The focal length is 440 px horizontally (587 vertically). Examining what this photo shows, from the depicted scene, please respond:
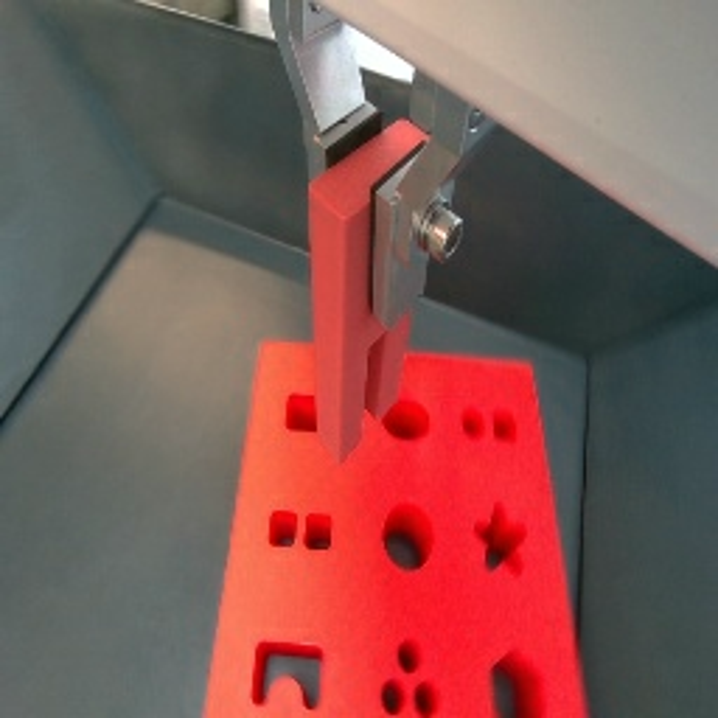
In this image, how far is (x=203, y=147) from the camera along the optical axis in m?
0.460

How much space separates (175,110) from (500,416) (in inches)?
15.40

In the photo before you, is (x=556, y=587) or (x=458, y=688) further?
(x=556, y=587)

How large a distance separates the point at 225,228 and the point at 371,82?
8.17 inches

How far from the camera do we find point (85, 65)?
458mm

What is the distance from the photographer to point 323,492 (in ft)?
1.042

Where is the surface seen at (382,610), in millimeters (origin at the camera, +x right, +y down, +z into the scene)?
(21, 124, 286)

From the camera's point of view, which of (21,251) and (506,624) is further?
(21,251)

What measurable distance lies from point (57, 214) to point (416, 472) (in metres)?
0.395

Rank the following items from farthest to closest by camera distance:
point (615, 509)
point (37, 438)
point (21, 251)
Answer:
point (21, 251) → point (37, 438) → point (615, 509)

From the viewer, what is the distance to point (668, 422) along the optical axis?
1.148 ft

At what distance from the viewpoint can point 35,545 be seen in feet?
1.117

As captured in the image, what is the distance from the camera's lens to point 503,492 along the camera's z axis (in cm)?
32.3

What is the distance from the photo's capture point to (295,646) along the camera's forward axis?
280mm

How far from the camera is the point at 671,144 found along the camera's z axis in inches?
2.35

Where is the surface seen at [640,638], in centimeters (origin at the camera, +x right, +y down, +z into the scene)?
(19.9, 14.4, 29.7)

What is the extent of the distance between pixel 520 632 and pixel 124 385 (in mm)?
360

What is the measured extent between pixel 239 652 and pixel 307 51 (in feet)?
0.850

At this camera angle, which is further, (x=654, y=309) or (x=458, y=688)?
(x=654, y=309)

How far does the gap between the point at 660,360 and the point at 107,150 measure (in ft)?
1.870

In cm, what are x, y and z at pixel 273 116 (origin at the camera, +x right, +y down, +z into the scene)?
(-7.4, -17.5, 41.8)

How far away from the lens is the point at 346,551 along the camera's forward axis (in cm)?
30.1

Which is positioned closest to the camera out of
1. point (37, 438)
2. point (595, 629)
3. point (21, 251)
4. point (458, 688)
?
point (458, 688)
